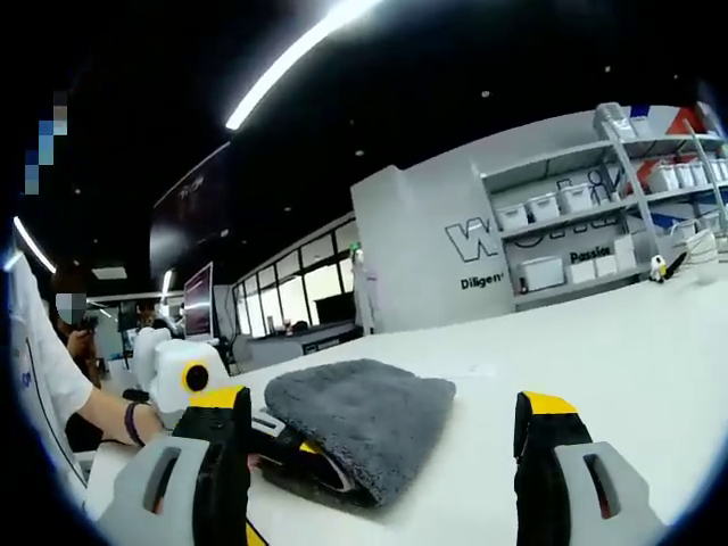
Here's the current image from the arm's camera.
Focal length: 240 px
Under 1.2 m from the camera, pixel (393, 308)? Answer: No
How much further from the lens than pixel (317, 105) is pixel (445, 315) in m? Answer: 0.93
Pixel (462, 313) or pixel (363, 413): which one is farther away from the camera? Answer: pixel (462, 313)
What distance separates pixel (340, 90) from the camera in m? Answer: 1.61
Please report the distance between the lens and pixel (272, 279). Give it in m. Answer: 5.36
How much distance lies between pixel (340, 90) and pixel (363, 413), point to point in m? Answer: 2.34
